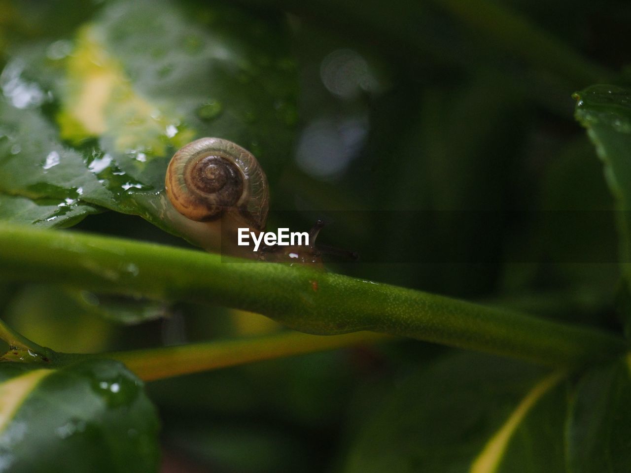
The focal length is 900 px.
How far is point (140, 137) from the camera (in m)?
0.102
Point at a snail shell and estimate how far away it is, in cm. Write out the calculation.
Pixel: (218, 182)
Edge pixels: (168, 166), (268, 200)
Size in the image = √((268 - 168)² + (200 - 166)²) = 106 px
Physical size ≈ 1.2 cm
Depth = focal length · physical size / size in the image = 900 · 1.2 / 106 = 10.2 cm
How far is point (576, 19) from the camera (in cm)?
14.0
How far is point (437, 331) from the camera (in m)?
0.089
